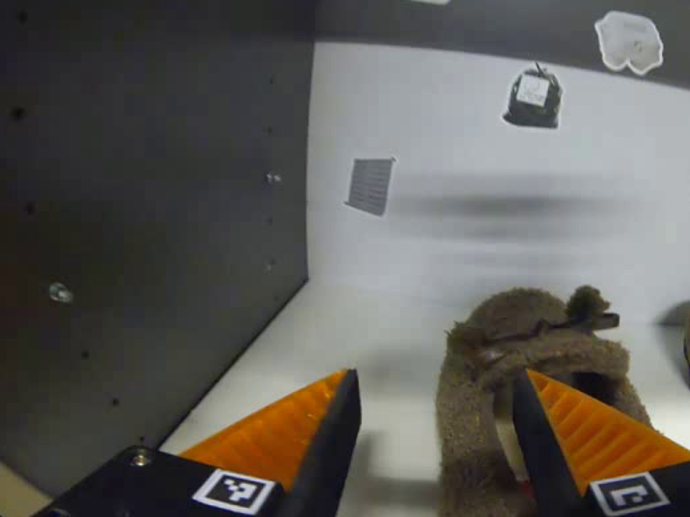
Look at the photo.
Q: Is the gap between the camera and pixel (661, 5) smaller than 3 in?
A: No
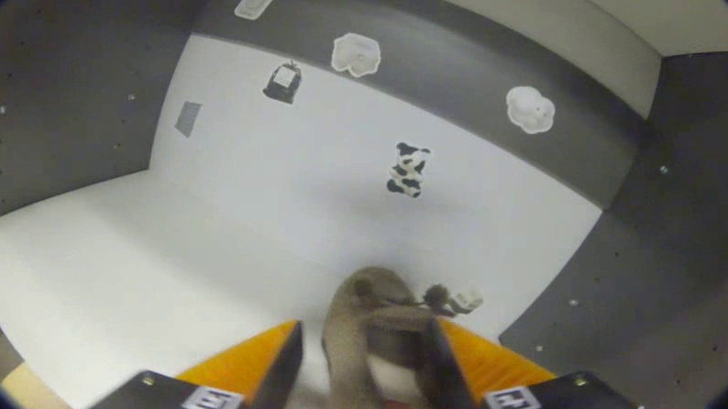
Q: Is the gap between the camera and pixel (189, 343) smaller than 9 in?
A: Yes
